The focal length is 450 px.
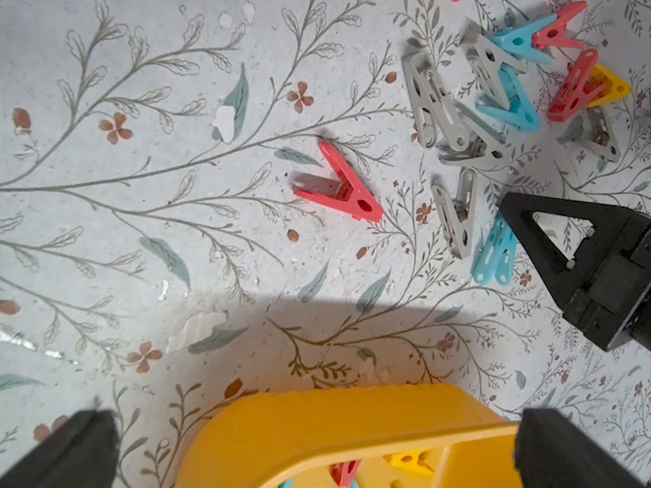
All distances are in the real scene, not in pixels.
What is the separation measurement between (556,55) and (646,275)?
15.5 centimetres

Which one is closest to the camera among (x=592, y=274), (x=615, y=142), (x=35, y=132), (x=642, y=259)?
(x=35, y=132)

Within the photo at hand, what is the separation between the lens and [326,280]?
0.870 feet

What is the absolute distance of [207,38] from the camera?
0.612 ft

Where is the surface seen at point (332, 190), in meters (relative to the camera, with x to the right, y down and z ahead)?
(0.004, -0.029, 0.246)

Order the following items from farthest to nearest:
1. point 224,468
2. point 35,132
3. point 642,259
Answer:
point 642,259
point 224,468
point 35,132

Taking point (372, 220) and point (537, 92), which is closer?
point (372, 220)

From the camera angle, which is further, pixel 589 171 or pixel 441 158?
pixel 589 171

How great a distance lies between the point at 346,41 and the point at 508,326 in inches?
10.35

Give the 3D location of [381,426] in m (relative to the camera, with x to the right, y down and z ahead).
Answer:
(0.029, 0.087, 0.248)

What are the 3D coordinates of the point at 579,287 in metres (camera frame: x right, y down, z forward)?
(0.150, 0.023, 0.271)

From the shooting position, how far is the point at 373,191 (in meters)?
0.26

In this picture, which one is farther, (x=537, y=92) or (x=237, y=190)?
(x=537, y=92)

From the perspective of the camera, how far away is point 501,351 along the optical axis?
381 millimetres

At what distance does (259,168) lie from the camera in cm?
22.0

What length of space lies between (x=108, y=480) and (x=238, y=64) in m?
0.16

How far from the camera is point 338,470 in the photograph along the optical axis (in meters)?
0.30

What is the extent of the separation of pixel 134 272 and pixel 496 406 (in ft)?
1.07

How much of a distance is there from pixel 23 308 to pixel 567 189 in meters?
0.37

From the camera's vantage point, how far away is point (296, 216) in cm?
24.0

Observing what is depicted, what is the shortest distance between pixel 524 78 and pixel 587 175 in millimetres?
123

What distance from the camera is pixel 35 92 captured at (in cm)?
16.4

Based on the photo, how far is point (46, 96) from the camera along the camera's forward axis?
6.53 inches
